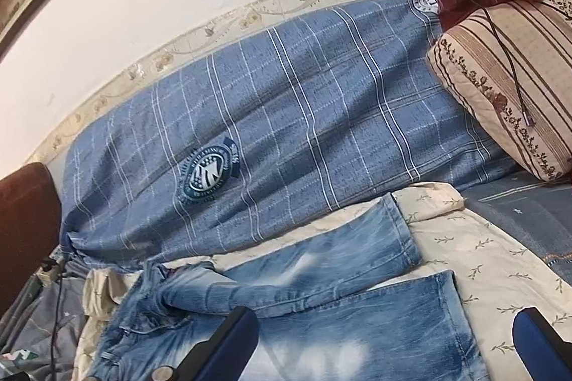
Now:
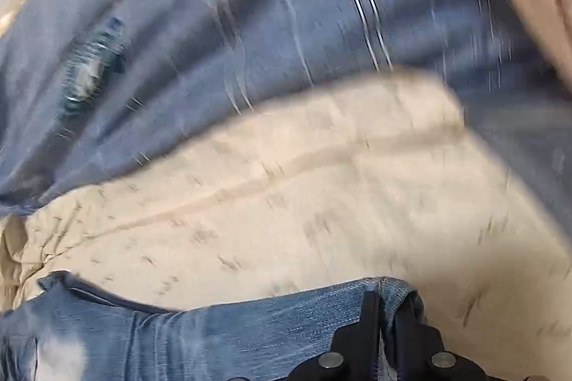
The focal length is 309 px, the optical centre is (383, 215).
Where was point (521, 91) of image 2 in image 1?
[501, 179]
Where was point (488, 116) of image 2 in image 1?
[479, 197]
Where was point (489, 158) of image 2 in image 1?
[479, 215]
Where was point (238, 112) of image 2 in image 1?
[331, 211]
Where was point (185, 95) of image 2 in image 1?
[291, 198]
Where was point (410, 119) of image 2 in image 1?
[433, 203]
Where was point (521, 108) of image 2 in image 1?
[499, 189]
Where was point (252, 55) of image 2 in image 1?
[336, 174]
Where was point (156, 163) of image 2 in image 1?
[268, 242]
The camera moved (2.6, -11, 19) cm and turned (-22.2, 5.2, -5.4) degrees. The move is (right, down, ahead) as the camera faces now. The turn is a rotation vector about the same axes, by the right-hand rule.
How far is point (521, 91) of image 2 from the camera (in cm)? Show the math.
Same point in image 1: (501, 179)
Lens distortion: too large to triangulate
Depth by eye ≈ 32.8 cm
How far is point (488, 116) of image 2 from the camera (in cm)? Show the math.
Same point in image 1: (479, 197)
Lens distortion: too large to triangulate
Depth by eye ≈ 27.9 cm
